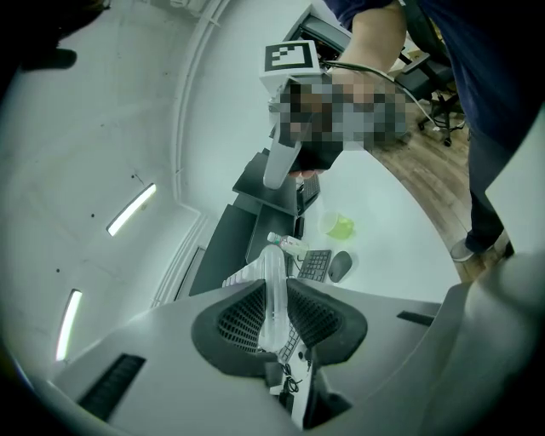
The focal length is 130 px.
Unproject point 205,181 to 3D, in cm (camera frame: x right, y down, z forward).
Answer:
(-165.1, -83.7, 283.6)

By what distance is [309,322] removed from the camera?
7.2 cm

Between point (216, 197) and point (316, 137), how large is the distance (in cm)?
336.0

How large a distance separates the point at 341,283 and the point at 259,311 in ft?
1.243

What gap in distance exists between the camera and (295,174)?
180 mm

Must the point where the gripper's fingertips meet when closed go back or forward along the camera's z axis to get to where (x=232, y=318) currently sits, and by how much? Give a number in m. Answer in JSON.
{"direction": "back", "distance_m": 0.052}

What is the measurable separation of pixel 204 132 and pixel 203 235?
262.9cm

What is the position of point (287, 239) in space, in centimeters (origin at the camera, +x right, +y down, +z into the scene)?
(5.9, 10.4, 56.4)

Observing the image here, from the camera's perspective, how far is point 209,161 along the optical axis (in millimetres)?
2488

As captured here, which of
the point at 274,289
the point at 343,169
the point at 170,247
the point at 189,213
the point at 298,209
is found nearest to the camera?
the point at 274,289

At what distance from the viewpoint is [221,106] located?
176.1cm

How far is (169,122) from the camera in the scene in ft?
5.821

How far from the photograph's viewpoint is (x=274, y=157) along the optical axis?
14.1 cm

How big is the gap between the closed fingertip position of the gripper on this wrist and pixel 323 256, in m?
0.408

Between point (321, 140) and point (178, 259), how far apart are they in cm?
343.2

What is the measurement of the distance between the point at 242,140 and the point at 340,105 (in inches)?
99.83

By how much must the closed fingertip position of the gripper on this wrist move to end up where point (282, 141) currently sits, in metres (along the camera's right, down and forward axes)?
(0.001, -0.135, 0.019)

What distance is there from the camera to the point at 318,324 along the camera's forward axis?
6.4cm

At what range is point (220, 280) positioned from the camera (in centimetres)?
65.9

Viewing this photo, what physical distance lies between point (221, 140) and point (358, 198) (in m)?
2.611

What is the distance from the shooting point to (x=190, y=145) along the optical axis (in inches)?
88.65

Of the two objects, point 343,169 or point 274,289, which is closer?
point 274,289

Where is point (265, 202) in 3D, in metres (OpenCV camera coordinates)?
(-0.040, -0.065, 0.578)

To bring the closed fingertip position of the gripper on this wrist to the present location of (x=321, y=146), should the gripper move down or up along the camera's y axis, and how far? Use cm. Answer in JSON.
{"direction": "up", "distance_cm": 14.9}

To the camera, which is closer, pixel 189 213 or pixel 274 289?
pixel 274 289

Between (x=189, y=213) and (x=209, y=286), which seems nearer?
(x=209, y=286)

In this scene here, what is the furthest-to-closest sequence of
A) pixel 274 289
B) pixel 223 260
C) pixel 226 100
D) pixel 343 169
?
pixel 226 100 → pixel 223 260 → pixel 343 169 → pixel 274 289
